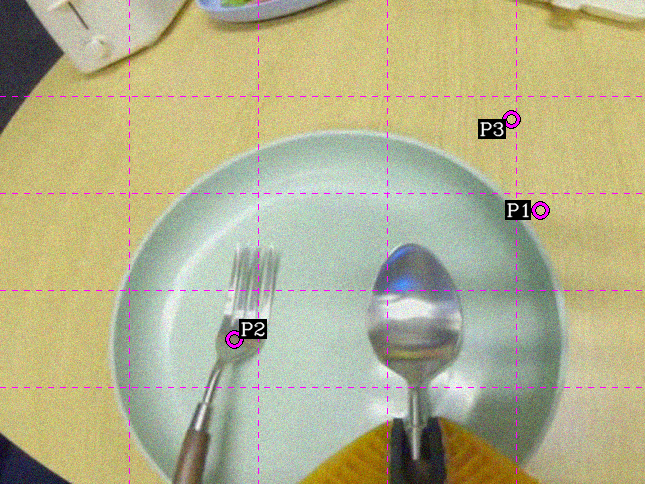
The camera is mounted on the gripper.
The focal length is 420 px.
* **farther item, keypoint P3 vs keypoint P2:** keypoint P3
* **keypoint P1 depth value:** 0.187 m
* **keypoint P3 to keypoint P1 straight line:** 0.074 m
